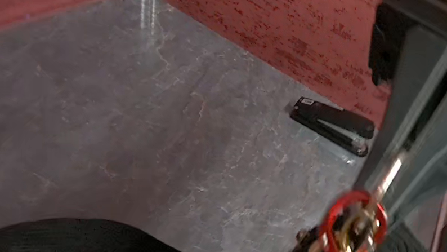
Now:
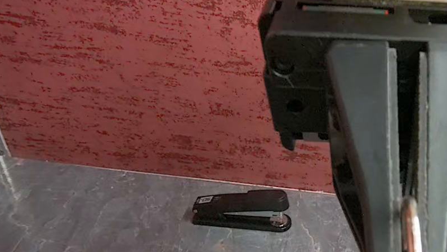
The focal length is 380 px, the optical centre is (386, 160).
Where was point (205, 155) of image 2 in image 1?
[312, 65]
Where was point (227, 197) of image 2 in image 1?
[324, 107]
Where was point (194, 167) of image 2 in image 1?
[299, 71]
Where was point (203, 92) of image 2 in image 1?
[333, 9]
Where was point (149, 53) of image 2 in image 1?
out of view
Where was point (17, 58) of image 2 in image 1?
out of view
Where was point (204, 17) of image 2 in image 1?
out of view
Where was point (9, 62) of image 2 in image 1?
out of view
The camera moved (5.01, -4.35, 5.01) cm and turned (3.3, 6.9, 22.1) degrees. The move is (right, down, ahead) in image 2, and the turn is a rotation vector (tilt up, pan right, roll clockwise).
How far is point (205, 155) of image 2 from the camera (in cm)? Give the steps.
Same point in image 1: (312, 65)
Lens distortion: small, but non-square pixels can throw off triangulation
Depth by eye ≈ 74.5 cm
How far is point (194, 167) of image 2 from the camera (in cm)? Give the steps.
Same point in image 1: (299, 71)
Lens distortion: small, but non-square pixels can throw off triangulation
Depth by eye ≈ 75.9 cm
